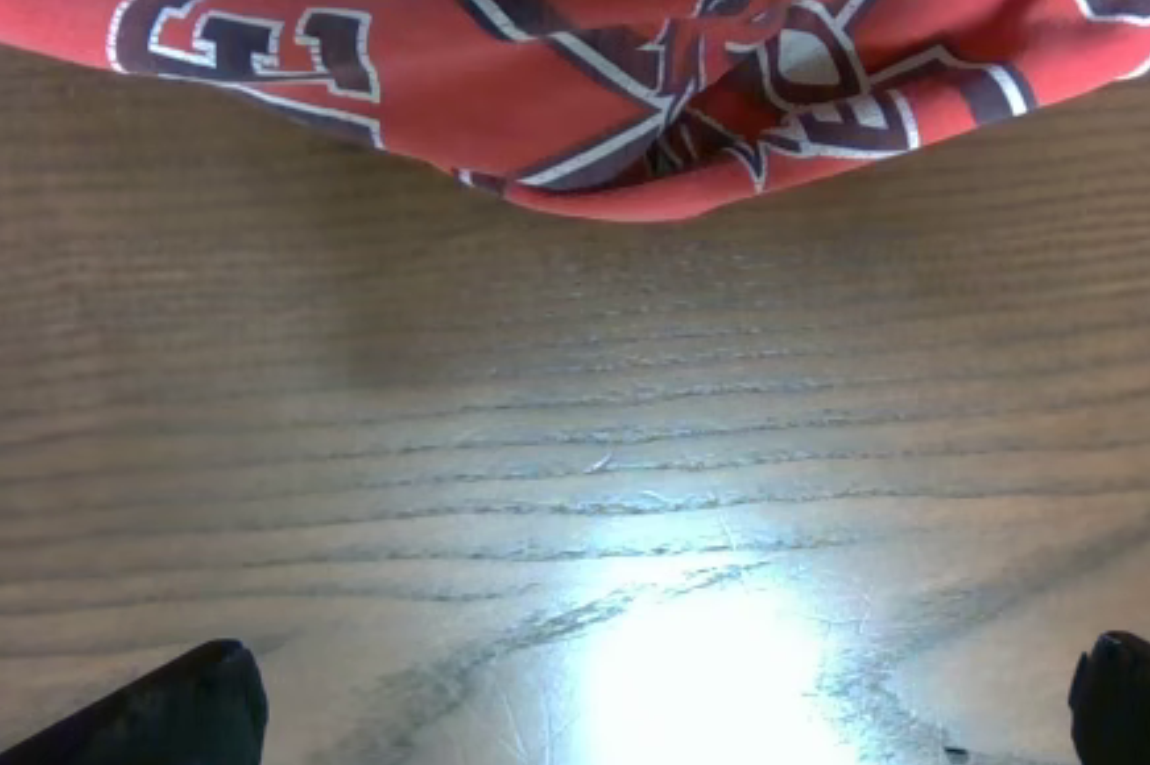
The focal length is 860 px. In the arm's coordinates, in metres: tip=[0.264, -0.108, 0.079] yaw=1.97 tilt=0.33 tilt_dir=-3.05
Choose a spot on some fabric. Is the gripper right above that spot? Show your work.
Fabric: pixel (639, 59)
Spot straight below the gripper: (623, 475)
Offset right in the picture ≈ 0.002 m
Offset up in the picture ≈ 0.081 m
Picture right, in the arm's axes = (cos(yaw), sin(yaw)) = (cos(1.97), sin(1.97)) = (-0.389, 0.921)
Picture up, in the arm's axes = (-sin(yaw), cos(yaw)) = (-0.921, -0.389)
Move = offset right * picture right + offset up * picture up = 0.002 * (-0.389, 0.921) + 0.081 * (-0.921, -0.389) = (-0.075, -0.030) m
Goal = tip + move = (0.264, -0.108) + (-0.075, -0.030) = (0.189, -0.138) m
Length of the move = sqrt((-0.075)^2 + (-0.030)^2) = 0.081 m
Lined up (within 0.02 m)? 0.081 >= 0.02, so no
